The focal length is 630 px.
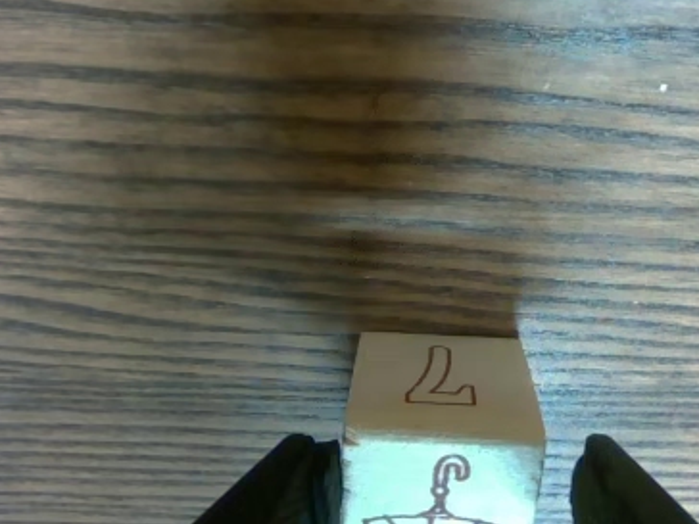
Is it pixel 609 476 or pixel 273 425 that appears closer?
pixel 609 476

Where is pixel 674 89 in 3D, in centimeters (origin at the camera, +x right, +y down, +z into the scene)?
(5.3, -2.8, 9.5)

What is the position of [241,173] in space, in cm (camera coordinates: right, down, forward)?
(-1.8, -1.5, 11.0)

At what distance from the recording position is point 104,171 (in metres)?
0.113

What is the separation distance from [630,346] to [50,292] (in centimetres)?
11.0

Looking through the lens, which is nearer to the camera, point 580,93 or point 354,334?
point 580,93

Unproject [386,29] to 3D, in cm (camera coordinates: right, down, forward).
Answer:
(0.6, -3.7, 9.8)

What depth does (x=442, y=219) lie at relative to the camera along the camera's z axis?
0.357ft

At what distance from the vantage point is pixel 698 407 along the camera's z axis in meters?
0.117

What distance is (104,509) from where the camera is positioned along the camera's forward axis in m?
0.145

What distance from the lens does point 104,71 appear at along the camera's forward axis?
10.6cm

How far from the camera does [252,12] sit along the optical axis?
10.0cm

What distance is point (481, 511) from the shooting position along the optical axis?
0.093 meters

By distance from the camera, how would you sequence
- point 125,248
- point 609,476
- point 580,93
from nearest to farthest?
1. point 609,476
2. point 580,93
3. point 125,248

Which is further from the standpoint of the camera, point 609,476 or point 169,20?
point 169,20

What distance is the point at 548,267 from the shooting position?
0.360ft

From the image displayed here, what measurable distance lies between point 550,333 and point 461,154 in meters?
0.039

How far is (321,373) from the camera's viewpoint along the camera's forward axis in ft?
0.408

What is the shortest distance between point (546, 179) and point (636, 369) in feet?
0.142

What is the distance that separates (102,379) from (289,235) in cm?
5.0

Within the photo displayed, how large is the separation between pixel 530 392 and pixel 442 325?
23 millimetres

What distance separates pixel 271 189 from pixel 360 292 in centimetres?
2.5

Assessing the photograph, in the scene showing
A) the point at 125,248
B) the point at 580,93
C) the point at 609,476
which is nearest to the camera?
the point at 609,476
